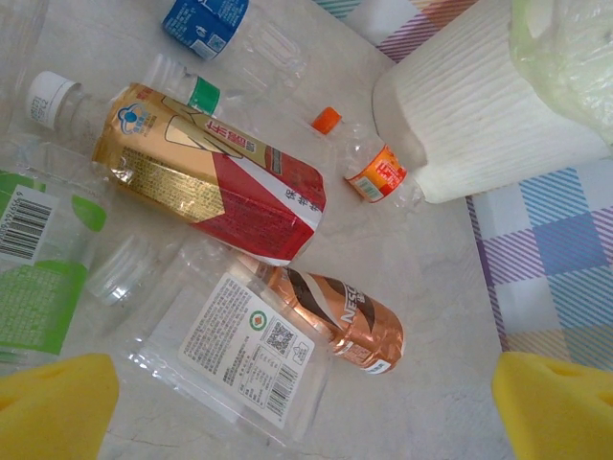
How much must you move, and which ways, to put your fingers on the loose orange cap? Reply in plain English. Your fingertips get to the loose orange cap if you move the hand 2.8 cm to the right, 0.4 cm up and 34.1 cm forward.
What's the approach-axis offset to the white label from the fingertips? Reply in plain English. The gripper's remaining advance to be level with the white label is 10.5 cm.
Are my fingertips within 20 cm of the green-labelled bottle at column 38, row 278? Yes
So is the red-and-gold bottle at column 220, row 172 closer to the fingertips, or the copper-coloured bottle at column 340, row 316? Reply in plain English. If you compare the red-and-gold bottle at column 220, row 172 and the copper-coloured bottle at column 340, row 316, the one nearest the gripper jaws is the red-and-gold bottle.
